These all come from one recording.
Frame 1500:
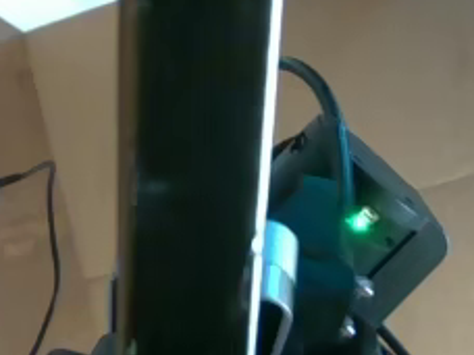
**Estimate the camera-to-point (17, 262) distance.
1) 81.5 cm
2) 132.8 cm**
1

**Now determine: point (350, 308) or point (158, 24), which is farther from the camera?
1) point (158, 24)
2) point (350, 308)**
2

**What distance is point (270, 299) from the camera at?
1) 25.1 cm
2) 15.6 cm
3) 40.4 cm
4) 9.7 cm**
2

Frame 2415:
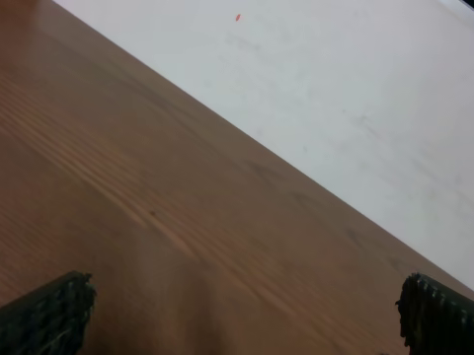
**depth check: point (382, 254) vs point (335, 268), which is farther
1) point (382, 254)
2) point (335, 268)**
1

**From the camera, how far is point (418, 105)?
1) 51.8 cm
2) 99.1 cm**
1

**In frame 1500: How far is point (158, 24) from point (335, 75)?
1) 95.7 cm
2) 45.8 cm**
1

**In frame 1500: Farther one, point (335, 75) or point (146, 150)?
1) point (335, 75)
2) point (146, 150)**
1

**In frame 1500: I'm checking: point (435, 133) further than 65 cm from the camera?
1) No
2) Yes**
2

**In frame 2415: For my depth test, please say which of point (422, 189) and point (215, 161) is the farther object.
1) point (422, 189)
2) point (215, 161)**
1

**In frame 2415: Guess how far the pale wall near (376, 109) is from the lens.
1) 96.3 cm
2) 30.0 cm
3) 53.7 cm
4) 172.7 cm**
3

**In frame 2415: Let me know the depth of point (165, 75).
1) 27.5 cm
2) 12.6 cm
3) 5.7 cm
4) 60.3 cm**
4

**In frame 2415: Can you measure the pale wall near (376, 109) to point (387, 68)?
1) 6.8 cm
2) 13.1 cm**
1

